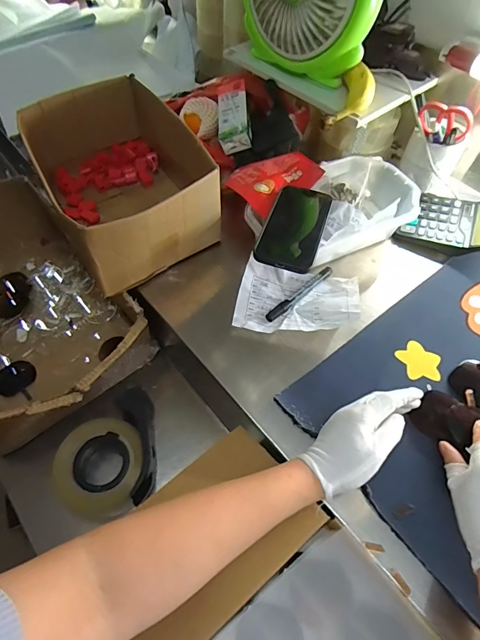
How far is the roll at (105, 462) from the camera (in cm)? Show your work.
Edges: (122, 391), (121, 515)
Physical size ≈ 17.8 cm
Apparent size = √((122 - 121)² + (515 - 391)²) = 124 px
Focal length ≈ 380 px
Depth = focal length × physical size / apparent size = 380 × 17.8 / 124 = 54.5 cm
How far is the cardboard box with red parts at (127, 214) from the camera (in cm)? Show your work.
Edges: (73, 89), (164, 270)
Physical size ≈ 32.6 cm
Apparent size = √((164 - 73)² + (270 - 89)²) = 203 px
Depth = focal length × physical size / apparent size = 380 × 32.6 / 203 = 61.0 cm
